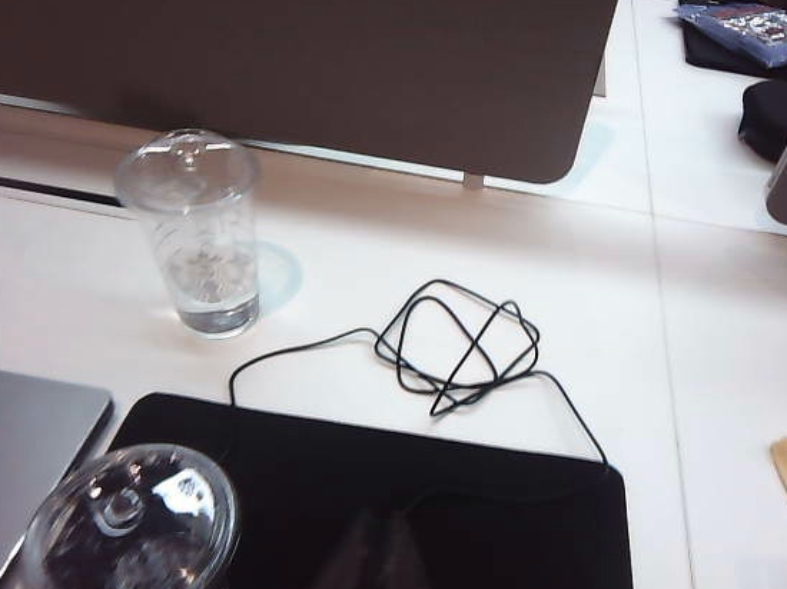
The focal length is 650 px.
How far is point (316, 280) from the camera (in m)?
0.597
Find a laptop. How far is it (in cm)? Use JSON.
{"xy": [40, 425], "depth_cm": 44.4}
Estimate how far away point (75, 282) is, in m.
0.569
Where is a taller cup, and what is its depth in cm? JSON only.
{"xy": [189, 179], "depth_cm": 45.1}
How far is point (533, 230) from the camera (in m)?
0.678
